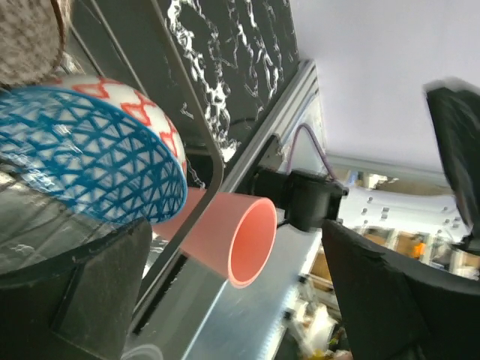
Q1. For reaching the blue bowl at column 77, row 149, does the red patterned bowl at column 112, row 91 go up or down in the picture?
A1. down

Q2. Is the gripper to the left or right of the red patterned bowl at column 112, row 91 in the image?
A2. right

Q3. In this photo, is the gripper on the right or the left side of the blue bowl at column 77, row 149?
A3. right

